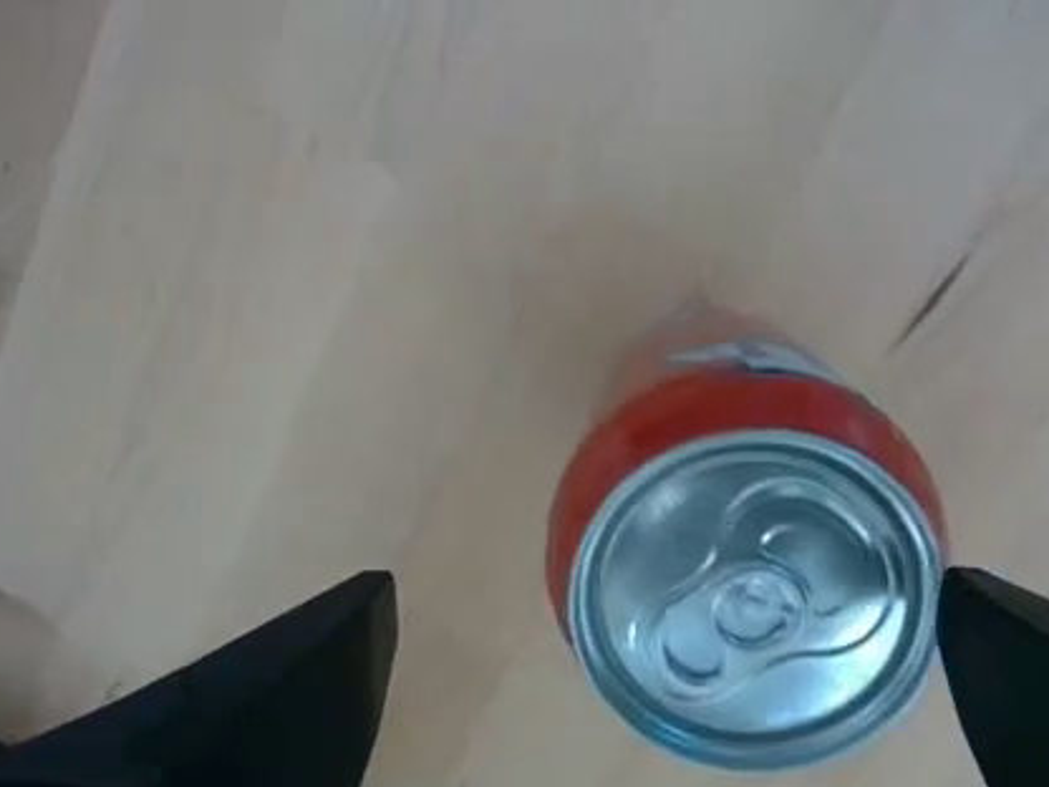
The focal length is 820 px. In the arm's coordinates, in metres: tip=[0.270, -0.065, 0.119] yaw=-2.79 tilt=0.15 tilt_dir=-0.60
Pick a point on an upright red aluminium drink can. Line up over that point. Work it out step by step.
Upright red aluminium drink can: pixel (750, 591)
Where the gripper would land: (648, 582)
Error right in the picture ≈ 0.015 m
Error up in the picture ≈ -0.001 m
Picture right, in the arm's axes = (cos(yaw), sin(yaw)) = (cos(-2.79), sin(-2.79)) = (-0.939, -0.344)
Picture up, in the arm's axes = (-sin(yaw), cos(yaw)) = (0.344, -0.939)
Move = error right * picture right + error up * picture up = 0.015 * (-0.939, -0.344) + (-0.001) * (0.344, -0.939) = (-0.014, -0.004) m
New position = tip + move = (0.270, -0.065) + (-0.014, -0.004) = (0.256, -0.069) m
Length of the move = sqrt((-0.014)^2 + (-0.004)^2) = 0.015 m
Lined up before moving (within 0.02 m)? 0.015 < 0.02, so yes
